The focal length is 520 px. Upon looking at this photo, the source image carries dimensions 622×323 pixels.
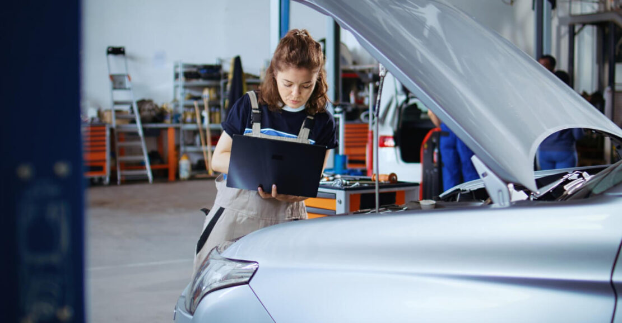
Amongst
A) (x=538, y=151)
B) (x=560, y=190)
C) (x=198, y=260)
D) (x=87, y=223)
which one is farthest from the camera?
(x=538, y=151)

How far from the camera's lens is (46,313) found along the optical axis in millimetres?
437

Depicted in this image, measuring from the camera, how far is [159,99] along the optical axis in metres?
10.5

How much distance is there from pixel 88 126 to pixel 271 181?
7.66m

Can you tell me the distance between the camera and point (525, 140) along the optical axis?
988mm

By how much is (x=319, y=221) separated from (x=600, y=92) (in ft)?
36.0

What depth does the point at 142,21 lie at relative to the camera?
1018 cm

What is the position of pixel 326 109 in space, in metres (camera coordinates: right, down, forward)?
(0.06, -0.20, 2.03)

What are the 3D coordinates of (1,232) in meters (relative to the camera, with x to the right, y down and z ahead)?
(-0.25, 0.06, 0.42)

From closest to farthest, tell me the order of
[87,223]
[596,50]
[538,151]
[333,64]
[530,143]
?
[87,223] < [530,143] < [538,151] < [333,64] < [596,50]

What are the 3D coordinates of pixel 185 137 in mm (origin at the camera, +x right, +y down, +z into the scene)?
(-2619, -490, 10727)

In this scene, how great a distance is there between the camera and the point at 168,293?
3260mm

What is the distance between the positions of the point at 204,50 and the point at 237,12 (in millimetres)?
1093

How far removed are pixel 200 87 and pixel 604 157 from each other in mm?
7680

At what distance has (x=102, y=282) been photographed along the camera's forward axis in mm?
3428

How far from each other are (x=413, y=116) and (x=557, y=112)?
13.8ft

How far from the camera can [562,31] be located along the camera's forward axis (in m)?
10.9

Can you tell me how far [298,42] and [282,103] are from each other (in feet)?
0.81

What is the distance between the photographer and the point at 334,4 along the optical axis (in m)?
1.05

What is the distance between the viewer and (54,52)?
44 centimetres

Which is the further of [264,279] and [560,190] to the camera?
[560,190]

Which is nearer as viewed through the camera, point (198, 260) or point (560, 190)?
point (560, 190)
